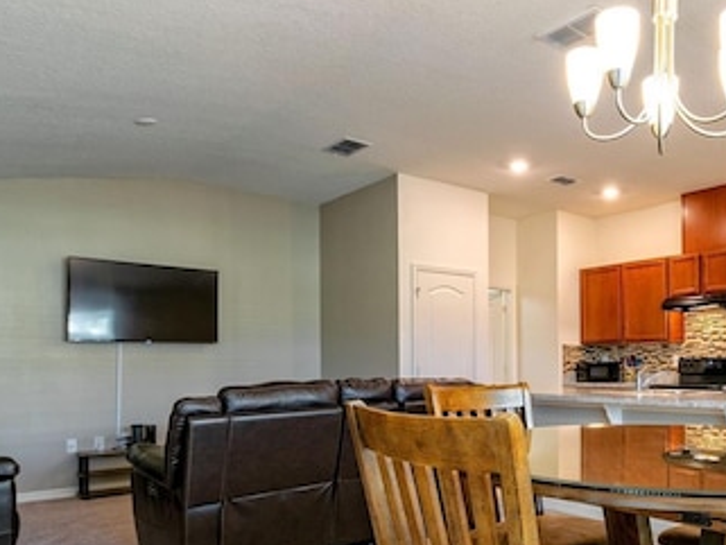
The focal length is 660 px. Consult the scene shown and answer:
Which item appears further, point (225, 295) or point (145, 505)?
point (225, 295)

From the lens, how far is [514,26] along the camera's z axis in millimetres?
3075

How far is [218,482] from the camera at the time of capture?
3.15 meters

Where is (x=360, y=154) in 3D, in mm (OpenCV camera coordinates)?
(26, -892, 5388)

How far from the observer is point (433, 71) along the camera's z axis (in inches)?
144

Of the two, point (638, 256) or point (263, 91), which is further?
point (638, 256)

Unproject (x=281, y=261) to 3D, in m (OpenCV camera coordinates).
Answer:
(-0.77, -0.09, 7.12)

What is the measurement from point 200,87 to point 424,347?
2.81 metres

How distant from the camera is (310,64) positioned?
3704 millimetres

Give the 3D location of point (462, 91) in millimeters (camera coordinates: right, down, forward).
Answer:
(596, -1028, 3909)

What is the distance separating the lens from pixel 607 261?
6.97m

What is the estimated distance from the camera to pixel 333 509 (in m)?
3.42

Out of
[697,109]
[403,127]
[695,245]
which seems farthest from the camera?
[695,245]

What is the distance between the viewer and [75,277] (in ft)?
19.9

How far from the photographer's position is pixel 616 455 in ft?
5.12

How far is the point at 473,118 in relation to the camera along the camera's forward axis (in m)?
4.32

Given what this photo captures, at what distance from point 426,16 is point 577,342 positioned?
473 cm

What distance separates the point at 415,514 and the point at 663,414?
10.7ft

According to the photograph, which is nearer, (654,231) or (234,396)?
(234,396)

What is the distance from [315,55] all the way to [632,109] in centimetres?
195

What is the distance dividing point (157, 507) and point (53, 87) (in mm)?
2281

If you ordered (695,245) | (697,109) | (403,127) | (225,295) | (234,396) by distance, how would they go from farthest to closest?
1. (225,295)
2. (695,245)
3. (403,127)
4. (697,109)
5. (234,396)

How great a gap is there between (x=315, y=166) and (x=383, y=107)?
1.63 metres
